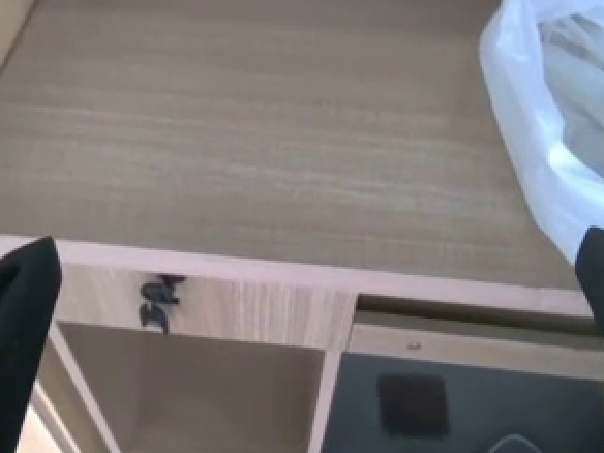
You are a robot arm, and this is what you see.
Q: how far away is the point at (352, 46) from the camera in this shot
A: 62.0 cm
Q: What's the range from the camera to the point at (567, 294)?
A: 47.1 cm
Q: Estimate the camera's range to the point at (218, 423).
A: 99.0 cm
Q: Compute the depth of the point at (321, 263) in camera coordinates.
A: 46.3 cm
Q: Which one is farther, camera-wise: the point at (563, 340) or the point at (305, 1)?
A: the point at (305, 1)
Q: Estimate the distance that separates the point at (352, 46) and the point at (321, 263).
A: 24.3 cm
